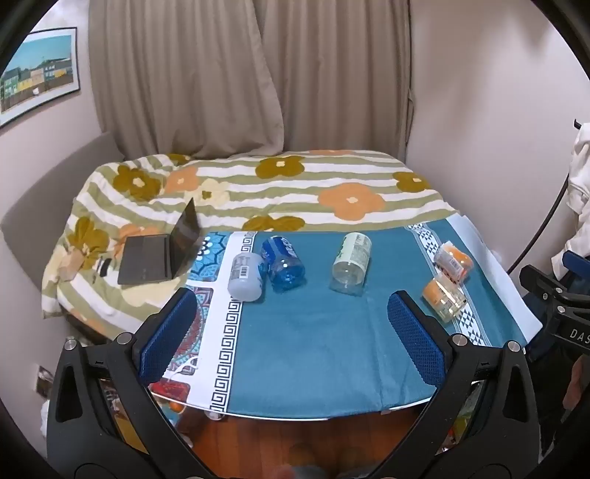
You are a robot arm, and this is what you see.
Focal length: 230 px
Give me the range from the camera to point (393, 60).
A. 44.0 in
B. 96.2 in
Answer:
A
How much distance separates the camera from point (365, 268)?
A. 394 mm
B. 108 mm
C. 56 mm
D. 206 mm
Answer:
A
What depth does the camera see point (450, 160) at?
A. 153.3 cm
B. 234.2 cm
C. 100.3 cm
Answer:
C
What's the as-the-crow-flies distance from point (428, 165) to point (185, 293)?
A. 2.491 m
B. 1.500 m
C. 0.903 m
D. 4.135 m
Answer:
B
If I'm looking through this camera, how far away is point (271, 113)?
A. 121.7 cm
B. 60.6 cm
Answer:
A
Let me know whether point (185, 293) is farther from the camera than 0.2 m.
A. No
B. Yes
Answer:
A
